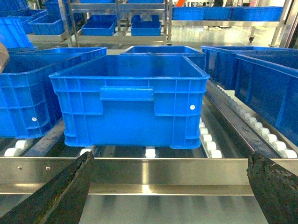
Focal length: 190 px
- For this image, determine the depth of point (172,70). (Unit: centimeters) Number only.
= 76.4
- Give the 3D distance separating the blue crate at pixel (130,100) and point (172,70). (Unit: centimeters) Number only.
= 45.0
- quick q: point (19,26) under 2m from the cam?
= Yes
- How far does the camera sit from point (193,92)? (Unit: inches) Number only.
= 14.3
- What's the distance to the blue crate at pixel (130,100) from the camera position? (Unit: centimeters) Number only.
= 36.0
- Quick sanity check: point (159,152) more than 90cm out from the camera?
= No
